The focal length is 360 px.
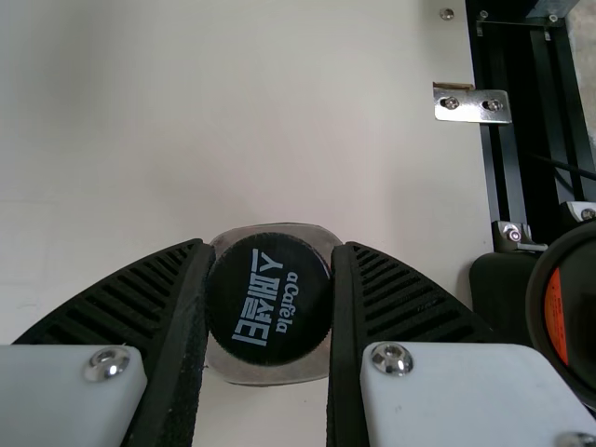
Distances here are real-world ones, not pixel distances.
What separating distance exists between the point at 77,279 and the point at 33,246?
44mm

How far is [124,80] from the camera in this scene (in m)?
0.309

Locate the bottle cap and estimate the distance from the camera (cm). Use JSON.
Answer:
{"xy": [270, 301], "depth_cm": 10.5}

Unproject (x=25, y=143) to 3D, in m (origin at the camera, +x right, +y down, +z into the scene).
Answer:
(-0.220, -0.060, 0.290)

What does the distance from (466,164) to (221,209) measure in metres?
0.208

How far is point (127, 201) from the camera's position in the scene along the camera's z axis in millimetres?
283

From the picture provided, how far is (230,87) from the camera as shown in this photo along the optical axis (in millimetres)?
313

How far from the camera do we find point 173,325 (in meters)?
0.084

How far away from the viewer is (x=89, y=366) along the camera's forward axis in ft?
0.214

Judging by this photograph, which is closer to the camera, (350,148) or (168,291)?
(168,291)

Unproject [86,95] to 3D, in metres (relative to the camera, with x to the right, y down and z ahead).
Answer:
(-0.179, -0.103, 0.303)

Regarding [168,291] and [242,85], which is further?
[242,85]

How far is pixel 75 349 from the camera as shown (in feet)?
0.225

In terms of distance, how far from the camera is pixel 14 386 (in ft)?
0.205

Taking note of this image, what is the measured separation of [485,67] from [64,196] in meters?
0.384

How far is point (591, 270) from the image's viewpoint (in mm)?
189

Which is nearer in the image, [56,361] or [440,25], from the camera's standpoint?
[56,361]

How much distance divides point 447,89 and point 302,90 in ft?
0.431
